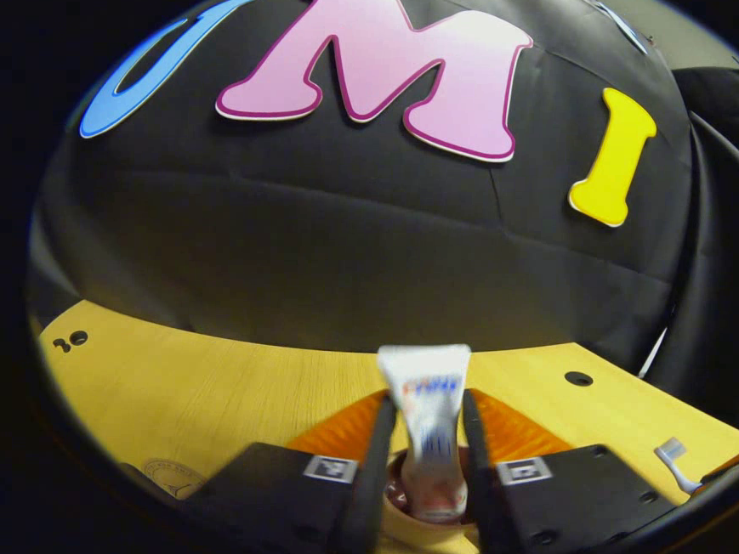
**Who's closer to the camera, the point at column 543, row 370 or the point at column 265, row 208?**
The point at column 265, row 208.

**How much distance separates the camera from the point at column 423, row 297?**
0.358 m.

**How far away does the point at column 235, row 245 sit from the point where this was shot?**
0.306 m.

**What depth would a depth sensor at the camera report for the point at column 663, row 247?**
0.372 m.

